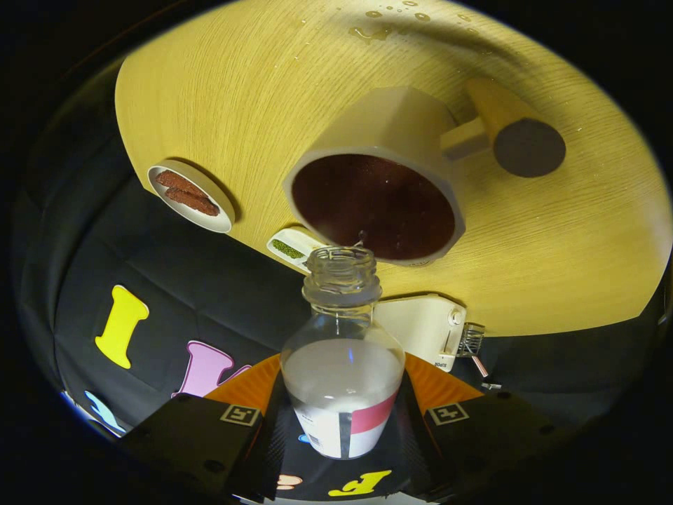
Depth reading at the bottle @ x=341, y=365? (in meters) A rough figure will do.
0.09
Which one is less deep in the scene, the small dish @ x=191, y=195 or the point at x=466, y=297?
small dish @ x=191, y=195
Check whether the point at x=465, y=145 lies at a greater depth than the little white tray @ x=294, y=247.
No
